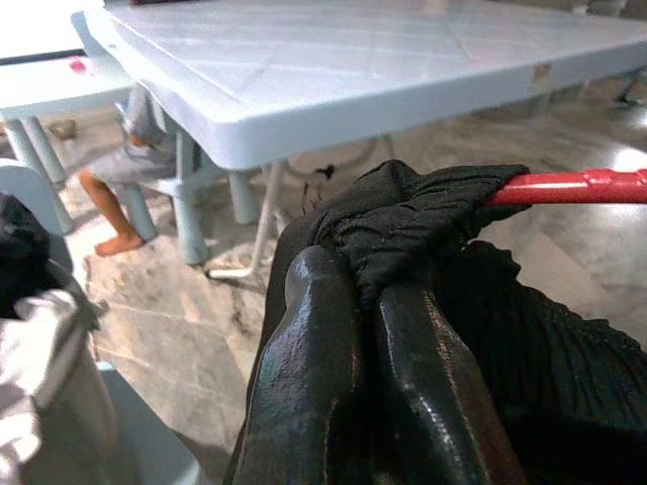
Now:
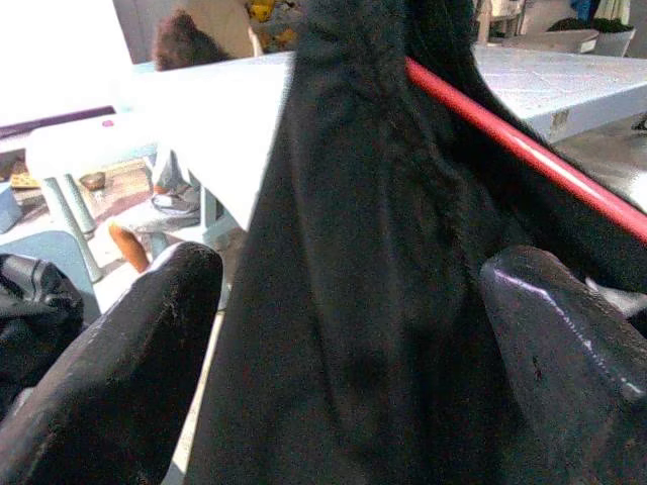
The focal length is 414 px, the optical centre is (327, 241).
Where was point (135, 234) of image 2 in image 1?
[109, 185]
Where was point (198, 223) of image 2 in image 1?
[174, 175]
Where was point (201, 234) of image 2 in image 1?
[176, 187]
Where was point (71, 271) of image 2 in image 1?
[36, 208]
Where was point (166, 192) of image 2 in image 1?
[140, 142]
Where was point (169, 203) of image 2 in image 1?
[143, 153]
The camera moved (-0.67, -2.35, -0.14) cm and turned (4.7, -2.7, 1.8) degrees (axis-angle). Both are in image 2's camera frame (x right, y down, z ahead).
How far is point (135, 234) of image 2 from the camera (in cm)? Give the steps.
Match in image 1: (109, 185)
Lens distortion: small
With the camera's turn undone = (109, 185) rotated by (-4.7, 2.7, -1.8) degrees = (134, 227)
Parallax in y = 227 - 234 = -7 px, too small to triangulate
Estimated depth: about 105.8 cm
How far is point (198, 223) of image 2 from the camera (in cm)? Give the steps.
Match in image 1: (174, 175)
Lens distortion: small
With the camera's turn undone = (174, 175) rotated by (-4.7, 2.7, -1.8) degrees = (196, 215)
Parallax in y = 215 - 223 = -8 px, too small to triangulate
Estimated depth: about 102.5 cm
